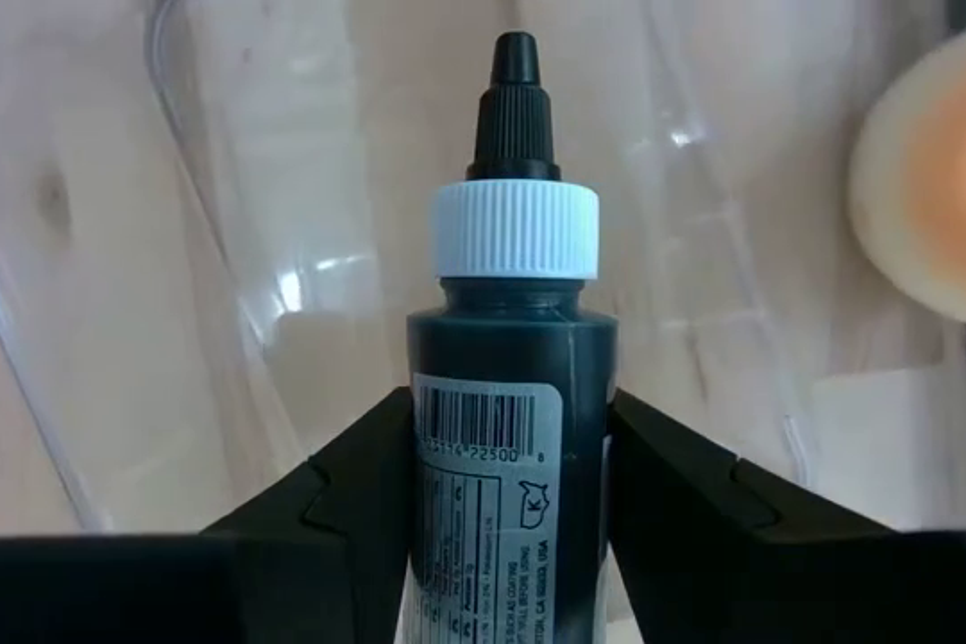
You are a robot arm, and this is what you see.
**Question:** Someone ordered these by distance from the lens, farthest first: the orange donut, then the small dark bottle located at (508, 349). Is that wrong or correct?
**Answer:** correct

**Question:** Going to the orange donut after the small dark bottle located at (508, 349), would the gripper head left or right?
**Answer:** right

**Question:** From the camera's view, does putting your hand on the left side of the small dark bottle located at (508, 349) and pushing move the small dark bottle located at (508, 349) toward the orange donut?
**Answer:** yes

**Question:** Ranked by vertical place in the image, with rank 1 nearest the top edge, which of the orange donut or the small dark bottle located at (508, 349) has the higher-numbered rank?
**Answer:** the small dark bottle

